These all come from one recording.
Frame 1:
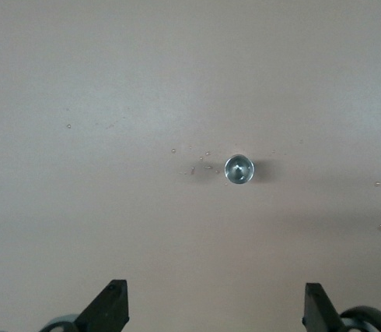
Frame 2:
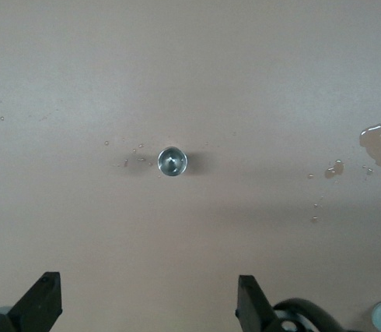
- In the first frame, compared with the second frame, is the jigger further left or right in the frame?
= right
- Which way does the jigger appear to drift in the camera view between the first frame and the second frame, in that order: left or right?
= left
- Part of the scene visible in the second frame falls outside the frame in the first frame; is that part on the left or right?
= right
